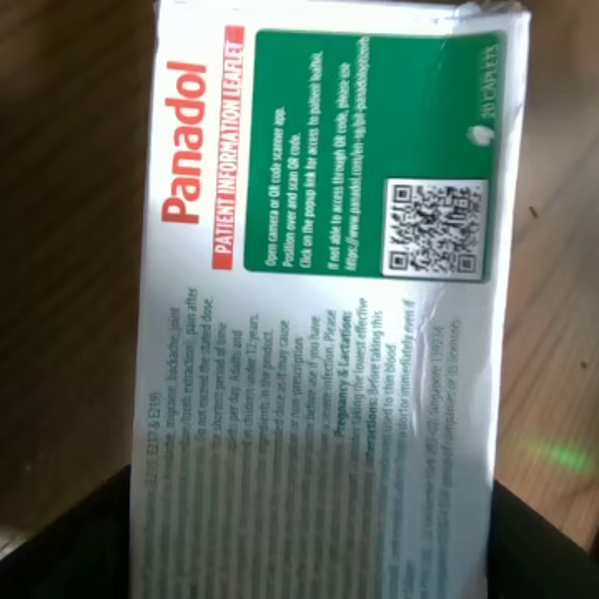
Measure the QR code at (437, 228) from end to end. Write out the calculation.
Real span ≈ 1.3 cm
Edge pixels: (386, 226), (487, 231)
Apparent span = √((487 - 386)² + (231 - 226)²) = 101 px
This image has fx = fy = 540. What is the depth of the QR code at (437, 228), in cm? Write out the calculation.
Distance = focal length × real span / apparent span = 540 × 1.3 / 101 = 7.0 cm
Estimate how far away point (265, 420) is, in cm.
6.9
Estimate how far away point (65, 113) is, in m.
0.112
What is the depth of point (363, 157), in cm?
6.6
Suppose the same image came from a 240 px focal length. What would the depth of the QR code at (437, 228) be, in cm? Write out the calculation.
Distance = focal length × real span / apparent span = 240 × 1.3 / 101 = 3.1 cm
